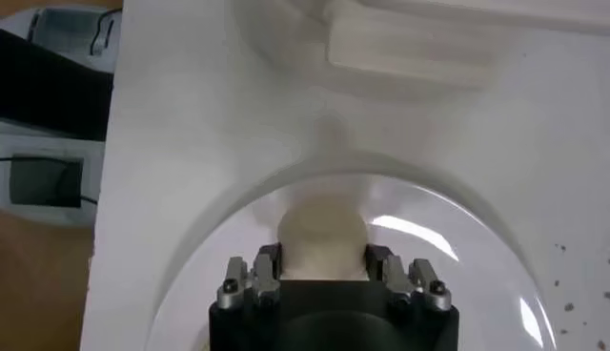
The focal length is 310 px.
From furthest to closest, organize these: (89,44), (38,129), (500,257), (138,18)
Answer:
1. (89,44)
2. (38,129)
3. (138,18)
4. (500,257)

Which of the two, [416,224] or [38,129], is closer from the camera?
[416,224]

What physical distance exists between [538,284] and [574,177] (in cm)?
10.2

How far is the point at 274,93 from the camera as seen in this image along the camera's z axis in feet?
0.900

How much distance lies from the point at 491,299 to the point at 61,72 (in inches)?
33.16

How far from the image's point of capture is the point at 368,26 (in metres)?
0.282

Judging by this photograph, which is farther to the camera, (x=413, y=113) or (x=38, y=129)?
(x=38, y=129)

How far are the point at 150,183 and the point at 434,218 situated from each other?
236mm

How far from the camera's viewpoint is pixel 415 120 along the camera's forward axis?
27.8 centimetres

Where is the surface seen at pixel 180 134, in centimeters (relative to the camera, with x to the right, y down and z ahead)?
(-11.0, -3.7, 26.7)

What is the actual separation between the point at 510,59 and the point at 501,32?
0.089ft

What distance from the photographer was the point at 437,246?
0.839 ft

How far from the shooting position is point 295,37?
0.922ft

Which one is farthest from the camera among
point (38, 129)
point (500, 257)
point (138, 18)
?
point (38, 129)

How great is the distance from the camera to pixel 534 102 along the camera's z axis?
0.286 m

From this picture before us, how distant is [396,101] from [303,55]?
92 mm

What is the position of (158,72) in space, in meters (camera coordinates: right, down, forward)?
(-0.131, -0.091, 0.272)

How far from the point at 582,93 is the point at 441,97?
13.6cm

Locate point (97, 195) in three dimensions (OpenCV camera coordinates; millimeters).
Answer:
(-511, 44, 750)

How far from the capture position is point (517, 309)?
25.0 centimetres

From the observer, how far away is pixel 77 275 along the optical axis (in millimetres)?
950

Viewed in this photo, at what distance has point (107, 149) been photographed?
0.263 meters

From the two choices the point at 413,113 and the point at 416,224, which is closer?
the point at 416,224
